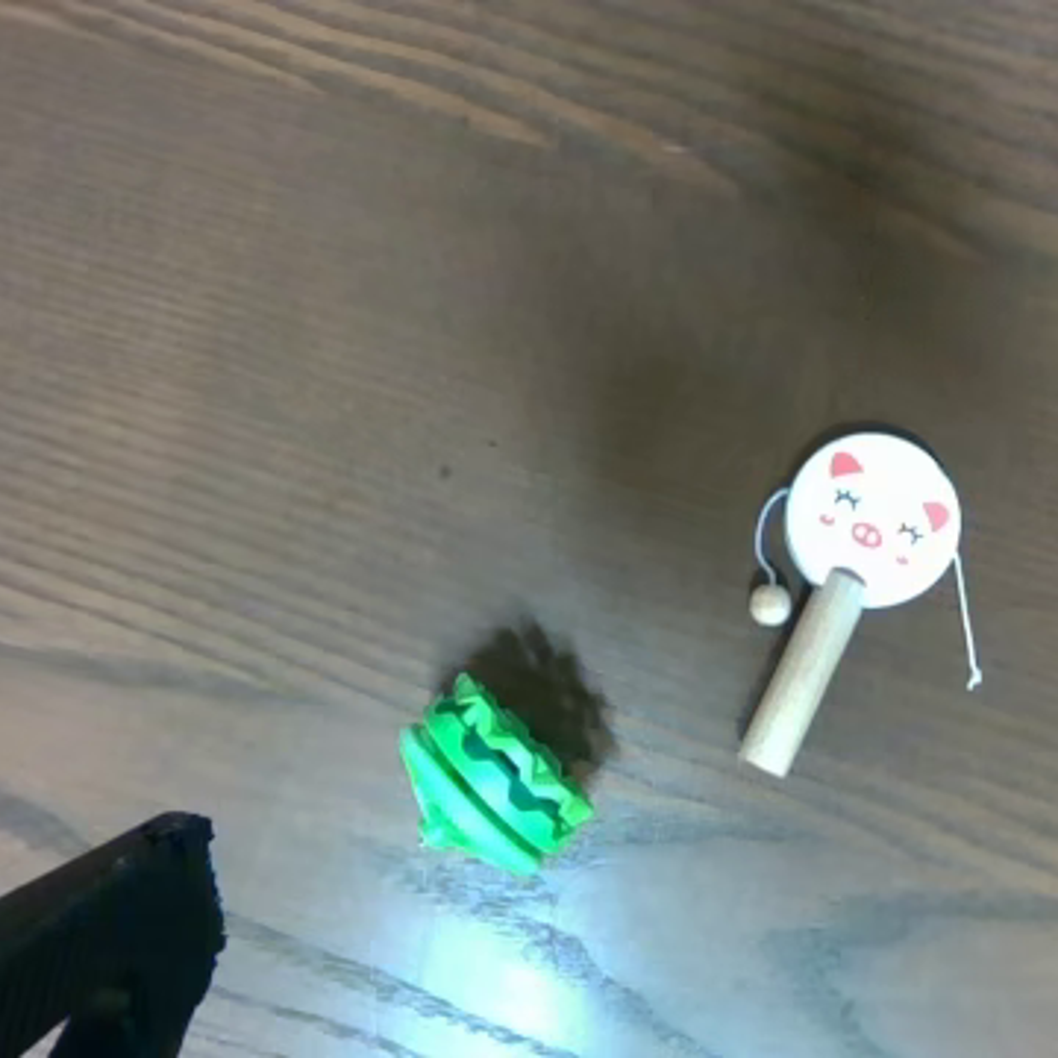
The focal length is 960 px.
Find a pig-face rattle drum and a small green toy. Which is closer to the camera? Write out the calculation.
Pig-face rattle drum: at (871, 501), depth ≈ 27.5 cm
Small green toy: at (498, 797), depth ≈ 22.9 cm
Comparison: 22.9 < 27.5
Closer to the camera: small green toy
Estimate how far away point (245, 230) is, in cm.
29.4
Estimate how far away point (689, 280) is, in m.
0.292
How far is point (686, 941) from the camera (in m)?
0.273
